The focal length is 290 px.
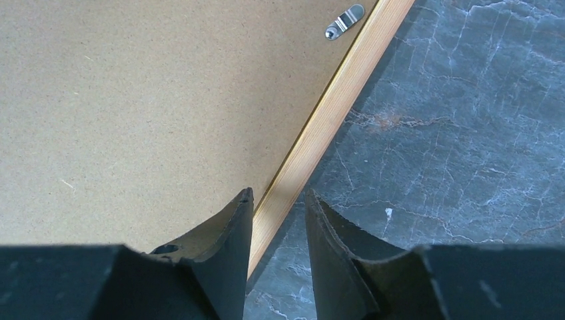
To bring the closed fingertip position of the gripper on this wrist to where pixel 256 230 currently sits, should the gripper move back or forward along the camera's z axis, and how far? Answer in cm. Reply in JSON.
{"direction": "forward", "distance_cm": 2.7}

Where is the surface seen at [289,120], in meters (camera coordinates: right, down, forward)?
(0.005, -0.024, 0.171)

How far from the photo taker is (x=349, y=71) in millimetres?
155

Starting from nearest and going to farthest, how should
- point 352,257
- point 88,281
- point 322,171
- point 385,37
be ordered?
point 88,281
point 352,257
point 385,37
point 322,171

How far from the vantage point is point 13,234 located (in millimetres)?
192

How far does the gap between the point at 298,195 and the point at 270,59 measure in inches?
3.27

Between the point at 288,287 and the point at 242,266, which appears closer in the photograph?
the point at 242,266

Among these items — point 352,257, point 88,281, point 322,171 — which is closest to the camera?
point 88,281

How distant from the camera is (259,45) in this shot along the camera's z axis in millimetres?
164

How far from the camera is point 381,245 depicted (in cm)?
7.7

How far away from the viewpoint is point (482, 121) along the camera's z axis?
0.166 metres

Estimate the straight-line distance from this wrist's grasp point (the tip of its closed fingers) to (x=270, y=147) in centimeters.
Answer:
3.6

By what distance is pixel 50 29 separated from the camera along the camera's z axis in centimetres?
16.5

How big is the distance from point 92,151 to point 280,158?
116 millimetres

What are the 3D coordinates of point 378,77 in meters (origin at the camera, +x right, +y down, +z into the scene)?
(0.056, -0.048, 0.165)

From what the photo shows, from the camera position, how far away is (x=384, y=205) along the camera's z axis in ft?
0.580

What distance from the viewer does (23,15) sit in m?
0.166

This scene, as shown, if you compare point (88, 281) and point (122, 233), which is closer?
point (88, 281)

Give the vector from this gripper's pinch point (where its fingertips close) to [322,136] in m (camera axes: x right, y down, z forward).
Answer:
(0.025, -0.031, 0.014)

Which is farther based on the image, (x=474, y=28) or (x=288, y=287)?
(x=288, y=287)

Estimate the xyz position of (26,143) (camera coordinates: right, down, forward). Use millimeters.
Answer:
(-160, -11, 179)

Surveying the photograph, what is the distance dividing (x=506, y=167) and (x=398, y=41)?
9.8cm

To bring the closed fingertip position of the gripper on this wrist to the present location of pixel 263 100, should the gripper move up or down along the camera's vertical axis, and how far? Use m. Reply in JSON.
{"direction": "up", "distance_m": 0.053}

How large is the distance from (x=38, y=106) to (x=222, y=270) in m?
0.179

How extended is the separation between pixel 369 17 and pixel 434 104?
62 millimetres

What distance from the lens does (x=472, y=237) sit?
6.98 inches

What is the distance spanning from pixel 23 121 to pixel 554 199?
0.327 metres
